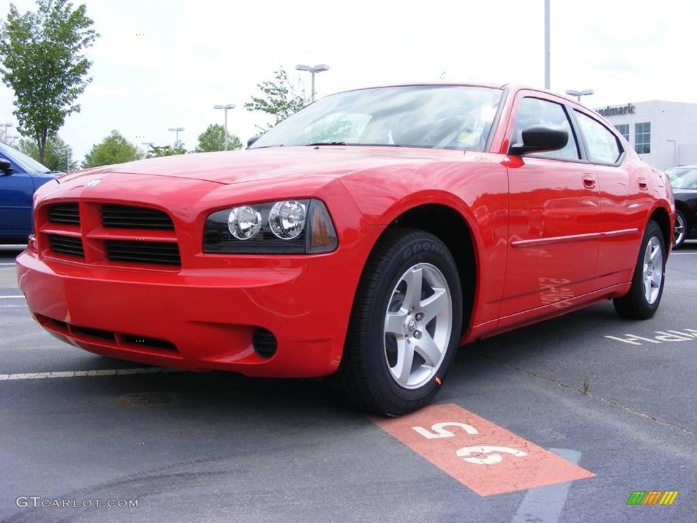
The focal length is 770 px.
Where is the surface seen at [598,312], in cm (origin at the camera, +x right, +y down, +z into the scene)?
(198, 41, 611)

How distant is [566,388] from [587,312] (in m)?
2.49

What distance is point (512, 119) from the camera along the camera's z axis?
4.14 metres

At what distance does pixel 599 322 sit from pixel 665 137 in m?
67.0

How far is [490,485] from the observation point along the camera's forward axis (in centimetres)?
257

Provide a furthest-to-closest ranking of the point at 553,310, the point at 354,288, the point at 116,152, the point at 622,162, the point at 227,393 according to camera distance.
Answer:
1. the point at 116,152
2. the point at 622,162
3. the point at 553,310
4. the point at 227,393
5. the point at 354,288

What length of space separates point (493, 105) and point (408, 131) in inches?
20.0

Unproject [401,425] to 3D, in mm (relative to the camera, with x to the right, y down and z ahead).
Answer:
(217, 673, 3174)

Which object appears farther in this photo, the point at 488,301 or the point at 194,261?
the point at 488,301

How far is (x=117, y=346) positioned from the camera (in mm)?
3031

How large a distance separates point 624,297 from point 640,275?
0.20m

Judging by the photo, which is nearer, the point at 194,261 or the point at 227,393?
the point at 194,261

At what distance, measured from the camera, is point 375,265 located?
301 cm

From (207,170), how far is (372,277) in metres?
0.83

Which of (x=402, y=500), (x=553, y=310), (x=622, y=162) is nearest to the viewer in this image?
(x=402, y=500)

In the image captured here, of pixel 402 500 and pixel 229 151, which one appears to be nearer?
pixel 402 500

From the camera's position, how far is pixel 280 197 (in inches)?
111

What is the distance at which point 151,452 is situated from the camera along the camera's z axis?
2.80 m

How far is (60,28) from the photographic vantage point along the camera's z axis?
21766 millimetres

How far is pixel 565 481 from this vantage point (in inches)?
103

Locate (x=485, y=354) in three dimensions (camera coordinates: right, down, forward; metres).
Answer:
(0.81, 0.55, 4.55)

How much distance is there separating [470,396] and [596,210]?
5.21ft

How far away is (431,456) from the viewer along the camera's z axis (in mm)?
2830
